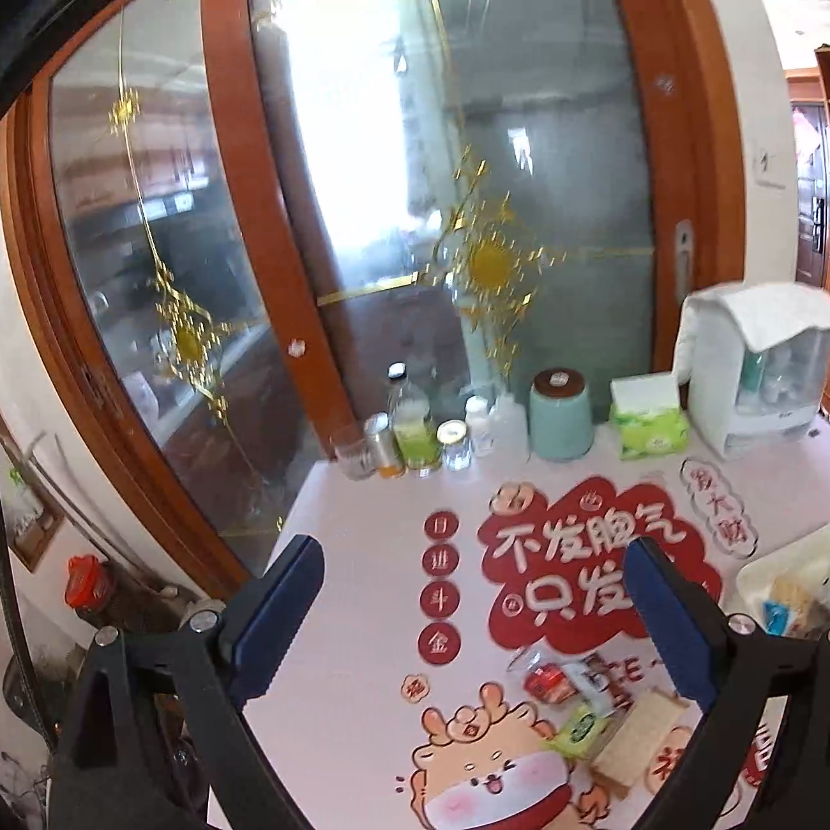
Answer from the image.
- What is the true 3D distance from the white appliance seen at (763, 341) to the green packet seen at (654, 433)?
- 9.8 inches
- Measure longest side of the teal canister.
- 6.2 inches
- Which of the white appliance and the green packet seen at (654, 433) is at the greater distance from the camera?
- the green packet
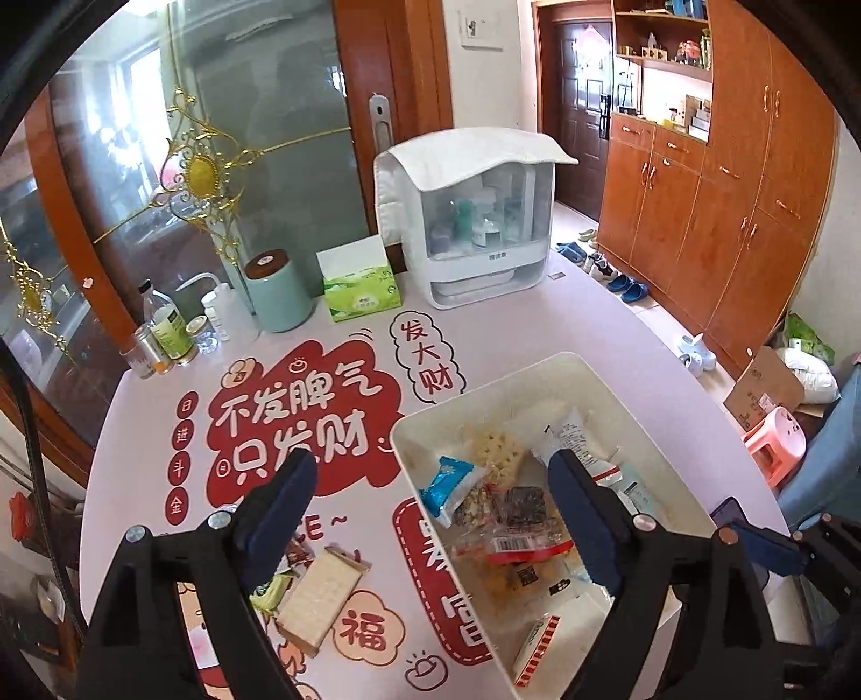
- What is the true 3D distance from the white appliance seen at (464, 200) to the teal canister seen at (282, 302)?
- 14.1 inches
- Which of the teal canister and the white appliance is at the greater distance from the camera?
- the teal canister
